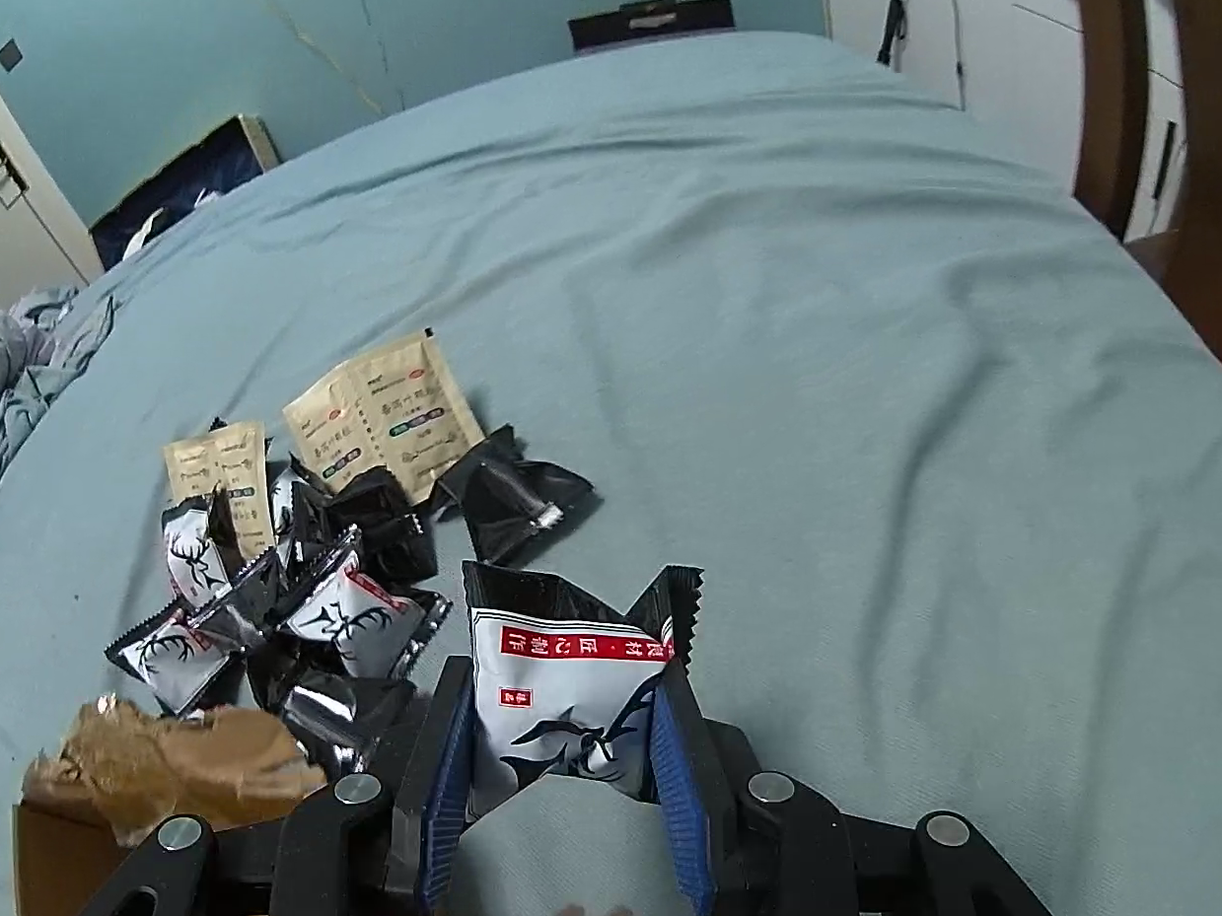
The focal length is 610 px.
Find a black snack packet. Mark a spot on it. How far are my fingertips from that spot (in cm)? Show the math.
Where the fingertips would meet: pixel (566, 690), depth ≈ 12.9 cm
Black snack packet: pixel (511, 499), depth ≈ 25.2 cm
Ahead = object depth − fingertip depth = 25.2 − 12.9 = 12.3 cm
Right of the fingertips ≈ -2.2 cm
Down from the fingertips ≈ -4.6 cm
Straight-line distance = √(ahead² + right² + down²) = √(12.3² + (-2.2)² + (-4.6)²) = 13.3 cm
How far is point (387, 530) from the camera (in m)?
0.260
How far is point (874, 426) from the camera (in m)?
0.242
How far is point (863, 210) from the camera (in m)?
0.324
